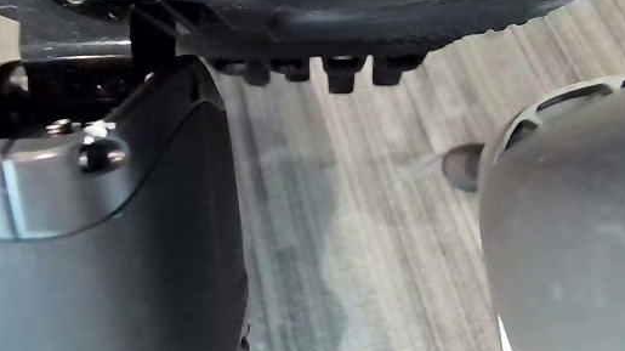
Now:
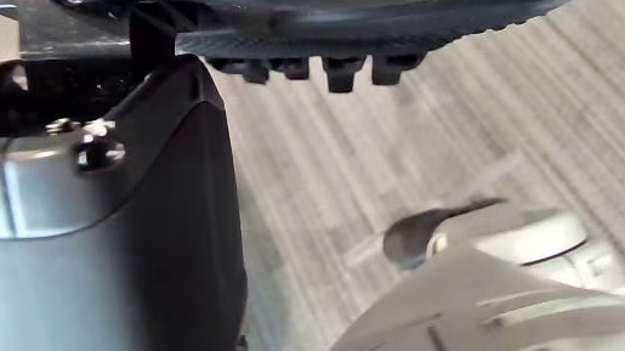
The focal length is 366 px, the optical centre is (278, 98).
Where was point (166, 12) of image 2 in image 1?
on the gripper
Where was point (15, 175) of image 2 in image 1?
moved
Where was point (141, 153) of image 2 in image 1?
on the gripper
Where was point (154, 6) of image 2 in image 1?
on the gripper
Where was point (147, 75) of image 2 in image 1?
on the gripper
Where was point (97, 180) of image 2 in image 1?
on the gripper
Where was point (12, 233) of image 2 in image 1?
moved
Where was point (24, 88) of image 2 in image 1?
on the gripper
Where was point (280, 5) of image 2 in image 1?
on the gripper
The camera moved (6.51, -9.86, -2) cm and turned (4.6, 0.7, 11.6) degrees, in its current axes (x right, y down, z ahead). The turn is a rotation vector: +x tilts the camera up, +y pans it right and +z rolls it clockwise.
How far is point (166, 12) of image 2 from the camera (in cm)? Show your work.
Same point in image 1: it moves with the camera, so can't triangulate
Estimated depth ≈ 6.3 cm
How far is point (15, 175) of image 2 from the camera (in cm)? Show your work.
Same point in image 1: it moved, so can't triangulate
Estimated depth ≈ 4.5 cm
